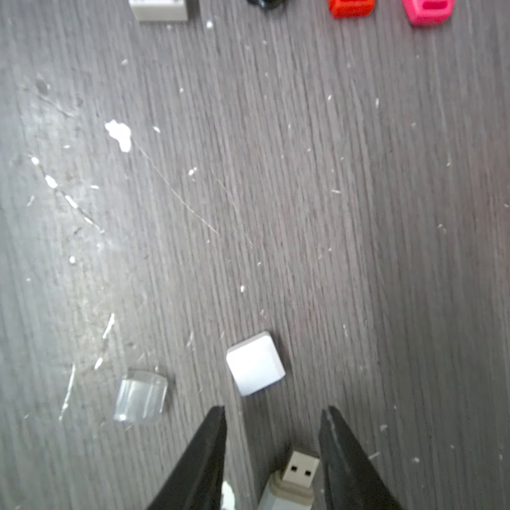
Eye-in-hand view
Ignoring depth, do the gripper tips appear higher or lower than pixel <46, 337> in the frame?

Lower.

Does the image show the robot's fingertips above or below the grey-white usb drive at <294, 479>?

Above.

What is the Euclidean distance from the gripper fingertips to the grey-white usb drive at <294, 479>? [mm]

38mm.

